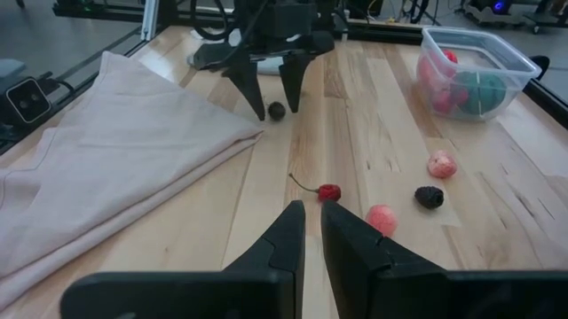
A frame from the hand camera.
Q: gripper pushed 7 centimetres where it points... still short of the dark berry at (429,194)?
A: yes
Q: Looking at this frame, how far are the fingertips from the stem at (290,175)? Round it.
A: 20 centimetres
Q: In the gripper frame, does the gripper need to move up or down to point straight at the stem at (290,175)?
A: down
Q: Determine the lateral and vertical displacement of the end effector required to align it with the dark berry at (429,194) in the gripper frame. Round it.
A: 13 centimetres right / 7 centimetres down
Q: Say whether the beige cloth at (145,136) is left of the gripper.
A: yes
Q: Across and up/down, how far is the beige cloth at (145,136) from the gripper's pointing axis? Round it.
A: 18 centimetres left / 4 centimetres down
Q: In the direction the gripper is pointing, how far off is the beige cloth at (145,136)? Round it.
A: 23 centimetres
